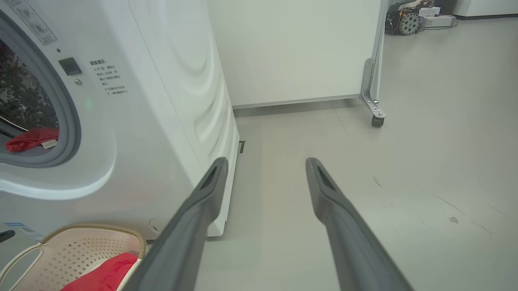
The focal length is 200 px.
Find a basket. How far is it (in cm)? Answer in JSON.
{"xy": [81, 245], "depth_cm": 46.4}
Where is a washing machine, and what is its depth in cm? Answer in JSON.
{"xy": [112, 77], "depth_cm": 23.7}
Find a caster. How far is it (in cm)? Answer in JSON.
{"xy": [376, 120], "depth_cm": 75.2}
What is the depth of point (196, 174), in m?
0.378
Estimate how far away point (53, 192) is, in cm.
39.3
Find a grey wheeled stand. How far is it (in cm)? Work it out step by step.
Location: (366, 97)
Edges: (364, 66), (377, 126)
Apparent span = √((377 - 364)² + (126 - 66)²) = 61 px
Real span ≈ 25.1 cm
Depth = focal length × real span / apparent span = 200 × 25.1 / 61 = 82.3 cm
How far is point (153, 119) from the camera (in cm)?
27.4
